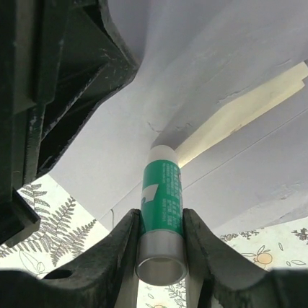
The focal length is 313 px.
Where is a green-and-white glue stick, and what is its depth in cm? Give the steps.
Pixel: (162, 190)
Endpoints: (141, 215), (182, 215)
Apparent size = 182 - 141 = 41 px
Real size: about 1.7 cm
Depth = focal length * real size / apparent size = 313 * 1.7 / 41 = 13.0 cm
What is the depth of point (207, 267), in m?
0.079
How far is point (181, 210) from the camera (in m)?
0.137
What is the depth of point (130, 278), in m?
0.103
